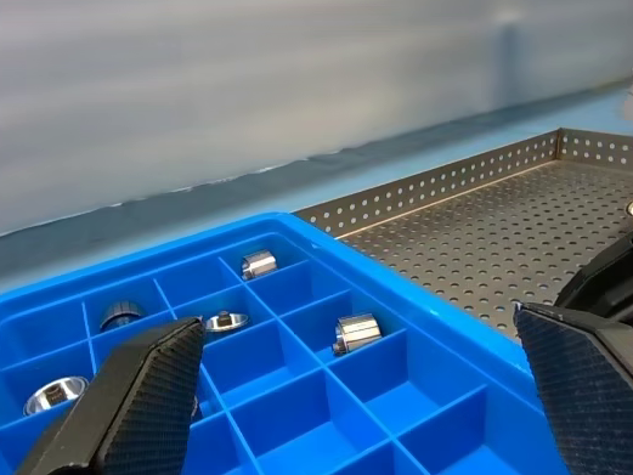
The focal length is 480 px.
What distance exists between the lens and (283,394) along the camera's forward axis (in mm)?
224

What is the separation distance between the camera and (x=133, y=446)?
0.220ft

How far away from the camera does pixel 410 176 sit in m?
0.51

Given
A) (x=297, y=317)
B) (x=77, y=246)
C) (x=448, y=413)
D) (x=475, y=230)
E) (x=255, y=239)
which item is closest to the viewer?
(x=448, y=413)

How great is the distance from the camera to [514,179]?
1.871ft

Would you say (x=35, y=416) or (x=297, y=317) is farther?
(x=297, y=317)

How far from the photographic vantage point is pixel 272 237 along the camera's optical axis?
1.252ft

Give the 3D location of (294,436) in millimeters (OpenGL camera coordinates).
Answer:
(-11, -99, -234)

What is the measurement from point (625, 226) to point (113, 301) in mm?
425

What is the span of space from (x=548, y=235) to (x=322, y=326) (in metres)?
0.25

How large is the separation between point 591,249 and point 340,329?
0.25 meters

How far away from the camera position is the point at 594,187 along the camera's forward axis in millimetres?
513

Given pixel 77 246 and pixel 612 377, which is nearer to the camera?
pixel 612 377

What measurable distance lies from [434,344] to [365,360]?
0.118ft

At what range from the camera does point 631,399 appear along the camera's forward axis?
0.07 metres

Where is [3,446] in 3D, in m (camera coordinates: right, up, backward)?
(-0.146, -0.097, -0.215)

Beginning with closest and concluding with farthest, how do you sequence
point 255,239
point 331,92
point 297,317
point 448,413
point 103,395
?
1. point 103,395
2. point 448,413
3. point 297,317
4. point 255,239
5. point 331,92

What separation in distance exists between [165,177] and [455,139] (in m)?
0.44

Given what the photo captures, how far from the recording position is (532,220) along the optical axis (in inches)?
17.97

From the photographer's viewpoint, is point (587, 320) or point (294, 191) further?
point (294, 191)

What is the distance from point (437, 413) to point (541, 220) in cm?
31.9

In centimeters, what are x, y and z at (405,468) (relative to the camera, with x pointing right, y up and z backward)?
(3.4, -9.0, -18.2)

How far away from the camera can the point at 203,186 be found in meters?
0.70
